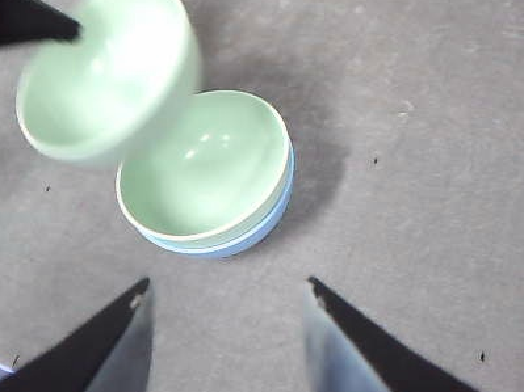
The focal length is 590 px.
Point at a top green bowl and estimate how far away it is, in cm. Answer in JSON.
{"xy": [101, 95], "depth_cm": 47.0}
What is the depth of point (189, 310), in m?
0.458
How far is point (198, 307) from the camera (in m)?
0.457
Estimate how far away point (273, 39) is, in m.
0.569
